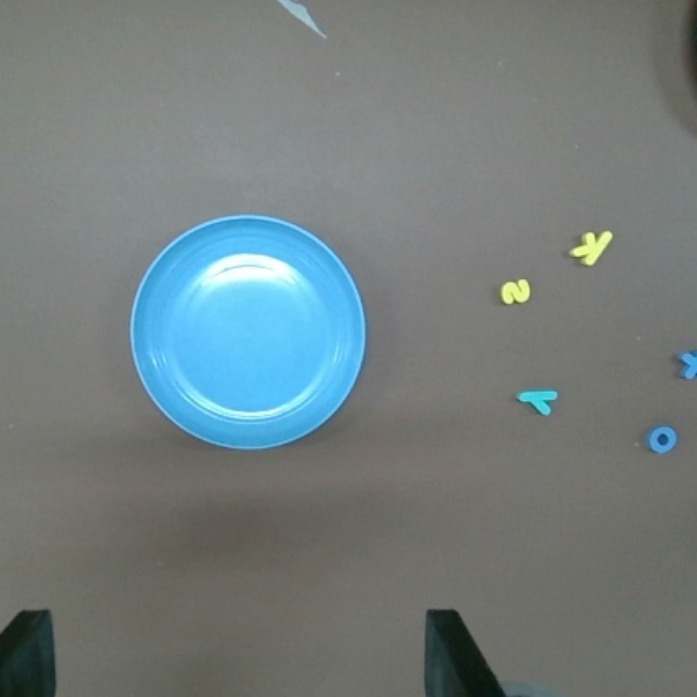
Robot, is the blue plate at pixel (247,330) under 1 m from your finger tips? Yes
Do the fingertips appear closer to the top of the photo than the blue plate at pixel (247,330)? No
